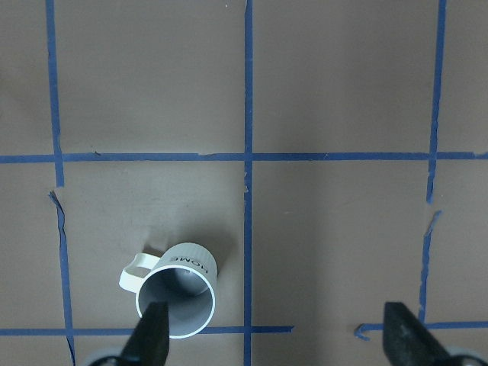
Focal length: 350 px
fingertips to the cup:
329 mm
